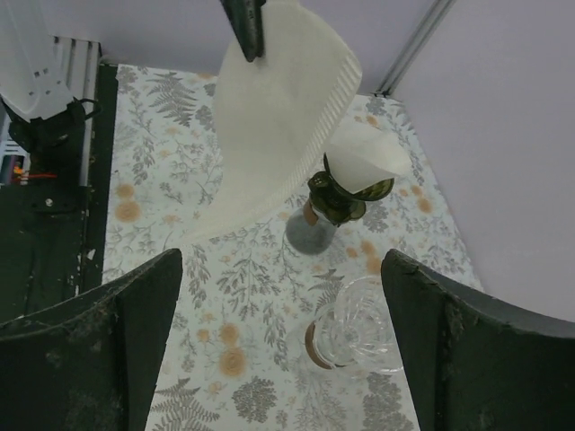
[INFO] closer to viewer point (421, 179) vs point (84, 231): point (84, 231)
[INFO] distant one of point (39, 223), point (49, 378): point (39, 223)
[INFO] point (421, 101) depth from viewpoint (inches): 34.7
